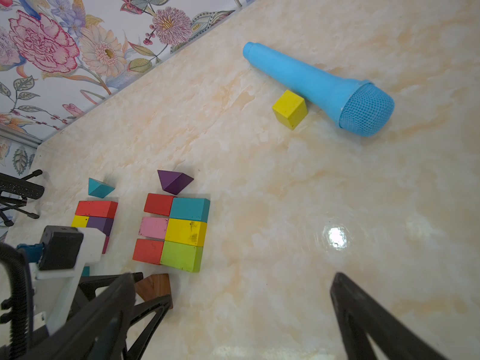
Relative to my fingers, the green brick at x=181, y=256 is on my left.
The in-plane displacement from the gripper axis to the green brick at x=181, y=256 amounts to 7.0 centimetres left and 12.8 centimetres down.
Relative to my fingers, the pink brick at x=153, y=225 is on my left.
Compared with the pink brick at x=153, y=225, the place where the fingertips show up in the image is lower.
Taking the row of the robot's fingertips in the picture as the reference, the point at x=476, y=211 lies above it.
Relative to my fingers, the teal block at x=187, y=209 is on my left.
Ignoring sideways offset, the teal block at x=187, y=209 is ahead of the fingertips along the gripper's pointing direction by 17.7 centimetres.
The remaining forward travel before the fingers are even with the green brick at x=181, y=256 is 13.3 centimetres.
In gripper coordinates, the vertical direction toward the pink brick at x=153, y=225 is down.
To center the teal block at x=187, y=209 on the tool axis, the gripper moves 6.6 centimetres left and 8.7 centimetres down.
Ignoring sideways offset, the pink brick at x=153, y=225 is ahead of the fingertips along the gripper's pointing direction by 18.4 centimetres.
